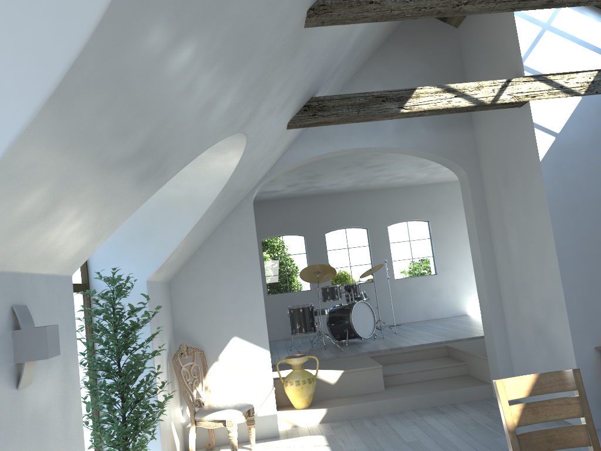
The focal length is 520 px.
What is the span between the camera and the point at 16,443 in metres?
1.98

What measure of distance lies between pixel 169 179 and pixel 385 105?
263 cm

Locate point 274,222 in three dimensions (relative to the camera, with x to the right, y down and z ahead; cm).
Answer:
(-55, -6, 1116)

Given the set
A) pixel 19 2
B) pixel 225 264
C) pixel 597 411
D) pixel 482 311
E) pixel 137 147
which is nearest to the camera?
pixel 19 2

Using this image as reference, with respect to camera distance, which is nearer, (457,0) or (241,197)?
(457,0)

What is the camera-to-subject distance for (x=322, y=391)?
21.3ft

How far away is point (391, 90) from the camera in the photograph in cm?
494

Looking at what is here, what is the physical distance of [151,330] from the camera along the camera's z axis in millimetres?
4585

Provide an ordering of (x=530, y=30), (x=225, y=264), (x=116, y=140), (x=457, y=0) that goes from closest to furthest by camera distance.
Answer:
(x=116, y=140) → (x=457, y=0) → (x=530, y=30) → (x=225, y=264)

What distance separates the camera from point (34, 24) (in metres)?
1.39

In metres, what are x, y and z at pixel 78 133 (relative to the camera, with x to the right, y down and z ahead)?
(-0.74, -0.31, 1.74)

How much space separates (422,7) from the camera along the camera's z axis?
3.00 meters

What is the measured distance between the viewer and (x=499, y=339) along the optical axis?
6007 millimetres

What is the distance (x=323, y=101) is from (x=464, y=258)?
7572 millimetres

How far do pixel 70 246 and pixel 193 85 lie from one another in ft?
3.12

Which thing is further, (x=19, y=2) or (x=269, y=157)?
(x=269, y=157)

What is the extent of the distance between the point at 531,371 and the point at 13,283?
5194 millimetres

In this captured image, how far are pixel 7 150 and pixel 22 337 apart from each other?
2.95 feet

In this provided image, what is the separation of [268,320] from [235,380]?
17.0ft

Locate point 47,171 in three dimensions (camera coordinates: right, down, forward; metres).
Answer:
(-0.85, -0.18, 1.75)

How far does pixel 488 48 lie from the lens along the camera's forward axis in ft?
18.8

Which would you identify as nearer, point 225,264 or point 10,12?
point 10,12

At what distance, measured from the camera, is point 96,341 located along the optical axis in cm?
393
